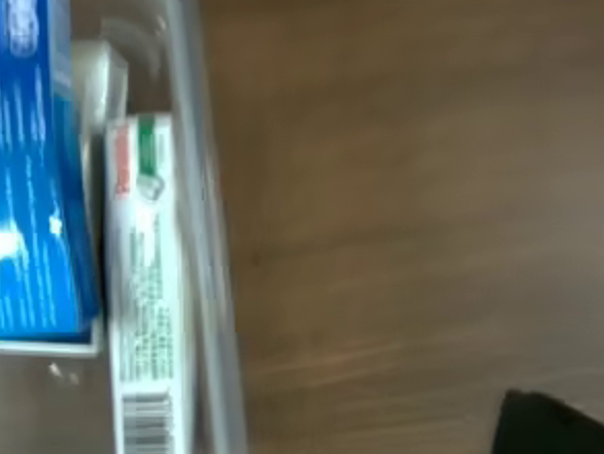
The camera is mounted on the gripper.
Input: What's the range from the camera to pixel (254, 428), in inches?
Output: I'd estimate 10.8 in.
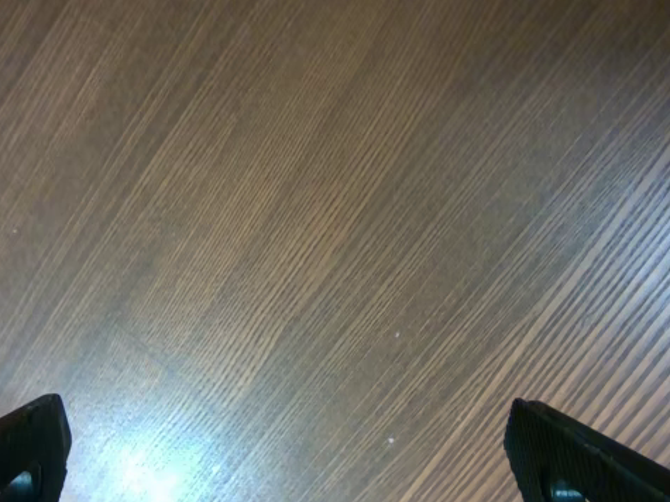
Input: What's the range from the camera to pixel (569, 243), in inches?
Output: I'd estimate 11.0 in.
